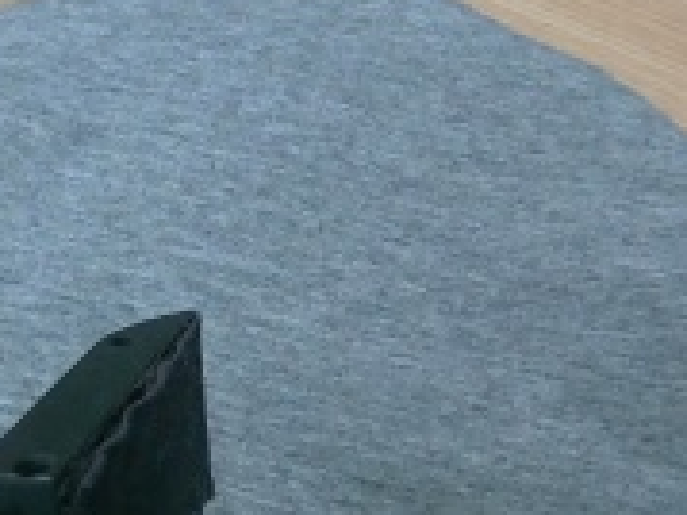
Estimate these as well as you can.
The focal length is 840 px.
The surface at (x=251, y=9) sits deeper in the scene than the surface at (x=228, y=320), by 0.033 m.
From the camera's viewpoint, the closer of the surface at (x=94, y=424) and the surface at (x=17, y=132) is the surface at (x=94, y=424).
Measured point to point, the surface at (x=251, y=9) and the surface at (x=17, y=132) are 0.052 m apart.
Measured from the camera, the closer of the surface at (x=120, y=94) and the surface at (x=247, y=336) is the surface at (x=247, y=336).
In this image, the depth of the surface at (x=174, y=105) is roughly 0.167 m.
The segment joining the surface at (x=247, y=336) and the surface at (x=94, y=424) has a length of 0.071 m.
